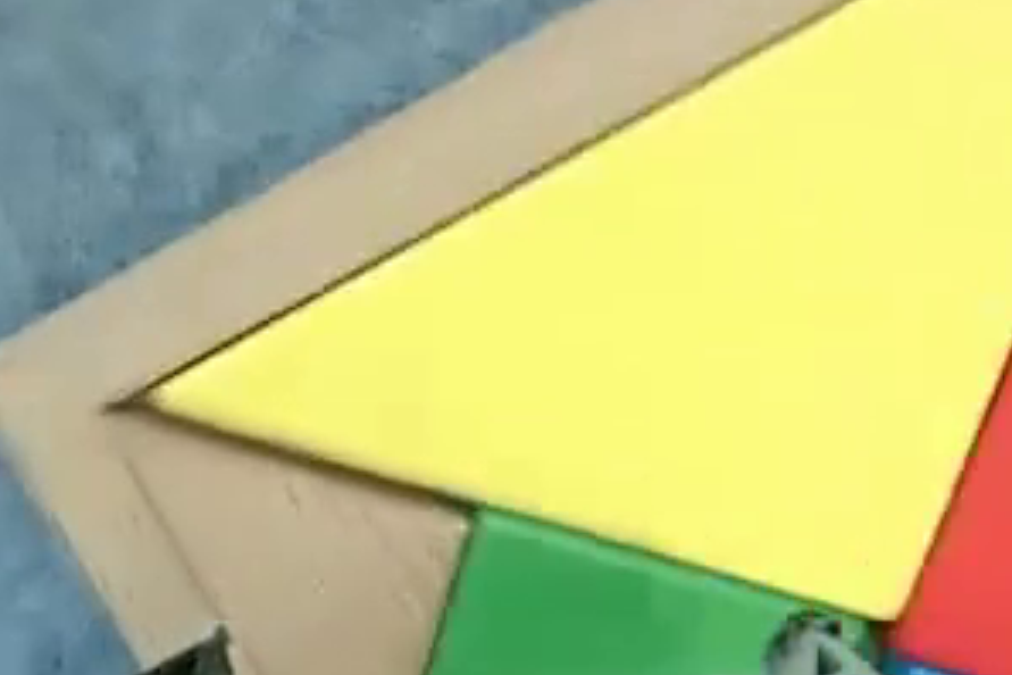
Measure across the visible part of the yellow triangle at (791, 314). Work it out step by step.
Real size ≈ 4.4 cm
Opposite edges: (673, 101), (925, 554)
Size in the image = √((925 - 673)² + (554 - 101)²) = 518 px
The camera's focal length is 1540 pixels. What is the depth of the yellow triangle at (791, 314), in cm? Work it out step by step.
Distance = focal length · real size / size in the image = 1540 · 4.4 / 518 = 13.1 cm
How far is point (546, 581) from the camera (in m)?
0.136
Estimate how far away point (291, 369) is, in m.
0.133
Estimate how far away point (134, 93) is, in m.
0.137
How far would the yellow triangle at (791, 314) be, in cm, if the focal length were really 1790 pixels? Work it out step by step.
Distance = focal length · real size / size in the image = 1790 · 4.4 / 518 = 15.2 cm
